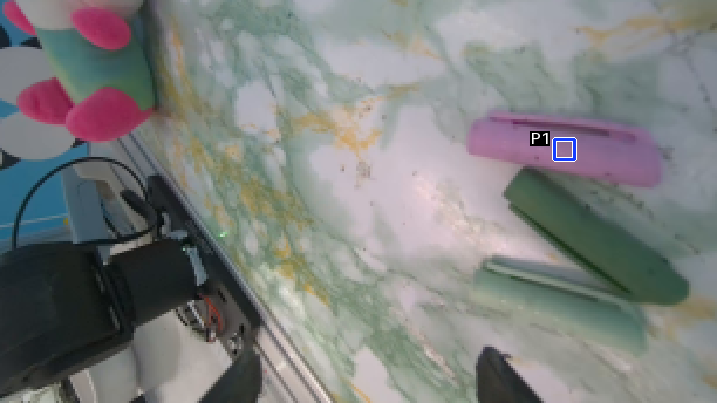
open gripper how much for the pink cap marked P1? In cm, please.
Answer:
1.8
